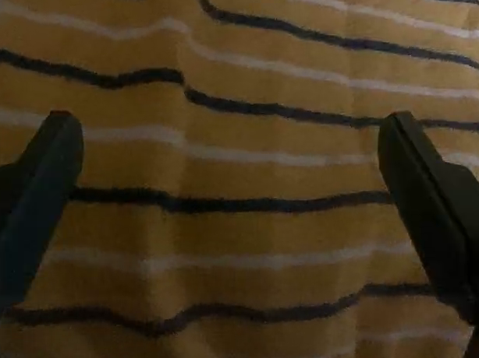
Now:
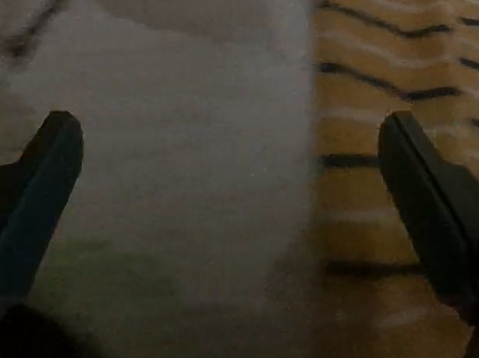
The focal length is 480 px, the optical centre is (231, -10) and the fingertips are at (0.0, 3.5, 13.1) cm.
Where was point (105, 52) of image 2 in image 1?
out of view
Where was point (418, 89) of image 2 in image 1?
[124, 71]
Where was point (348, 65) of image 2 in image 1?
[11, 49]
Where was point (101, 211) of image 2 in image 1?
out of view
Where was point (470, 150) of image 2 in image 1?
[209, 152]
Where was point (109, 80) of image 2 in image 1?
out of view
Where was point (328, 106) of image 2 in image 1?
out of view
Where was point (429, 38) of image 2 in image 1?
out of view
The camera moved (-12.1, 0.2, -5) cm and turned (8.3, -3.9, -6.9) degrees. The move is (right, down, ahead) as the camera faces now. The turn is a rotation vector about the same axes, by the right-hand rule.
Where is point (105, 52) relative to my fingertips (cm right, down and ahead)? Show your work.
Match in image 1: out of view, so can't triangulate
Depth ≈ 18.3 cm
Right of the camera = (x - centre x) · depth / focal length = (105 - 231) · 18.3 / 480 = -4.8 cm
Down from the camera = (y - centre y) · depth / focal length = (52 - (-10)) · 18.3 / 480 = 2.4 cm
From the fingertips = (right, down, depth) - fingertips = (-4.8, 2.4, 18.3) - (0.0, 3.5, 13.1) = (-4.8, -1.1, 5.2) cm
Between the fingers? no
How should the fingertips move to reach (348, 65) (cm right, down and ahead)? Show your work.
Match in image 1: (11, 49)
Lens distortion: large, but it has little effect on this depth
With the camera's turn undone = (11, 49) rotated by (-8.3, 3.9, 6.9) degrees = (35, 93)
Shift in x = 35 - 348 = -313 px
Pixels from centre = 35 - 231 = -196 px
Depth = (focal length · move right - pixels from centre · move ahead) / shift = (480 · (-12.1) - (-196) · (-5)) / (-313) = (-5808 - 980) / (-313) = -6788 / (-313) = 21.7 cm
Right of the camera ≈ 5.5 cm
Down from the camera ≈ 3.5 cm
From the fingertips = (right, down, depth) - fingertips = (5.5, 3.5, 21.7) - (0.0, 3.5, 13.1) = (5.5, 0.0, 8.6) cm
Between the fingers? no
